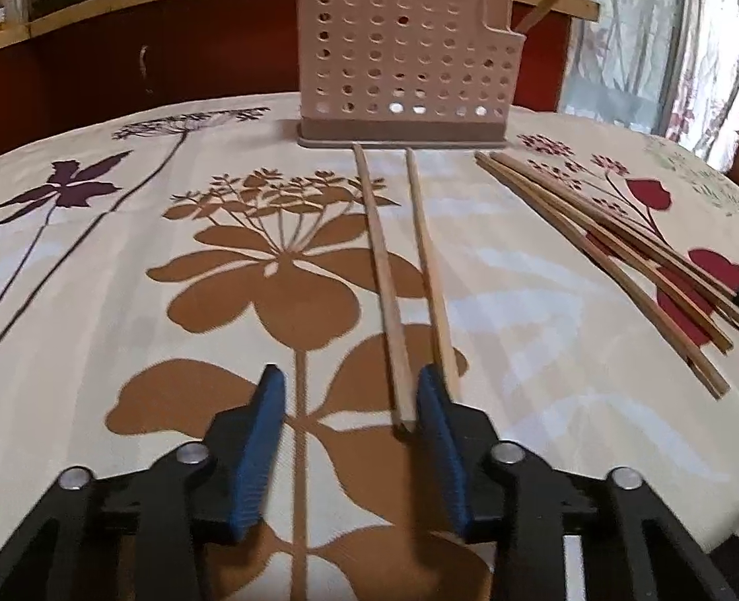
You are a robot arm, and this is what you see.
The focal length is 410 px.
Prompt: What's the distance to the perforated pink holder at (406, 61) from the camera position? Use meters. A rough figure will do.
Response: About 0.26m.

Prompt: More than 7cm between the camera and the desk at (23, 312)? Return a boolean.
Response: True

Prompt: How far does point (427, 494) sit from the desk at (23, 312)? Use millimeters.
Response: About 196mm.

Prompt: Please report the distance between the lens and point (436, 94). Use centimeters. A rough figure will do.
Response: About 28cm.

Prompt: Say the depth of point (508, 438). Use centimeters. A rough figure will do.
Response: About 13cm.

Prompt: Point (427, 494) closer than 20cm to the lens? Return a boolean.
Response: True

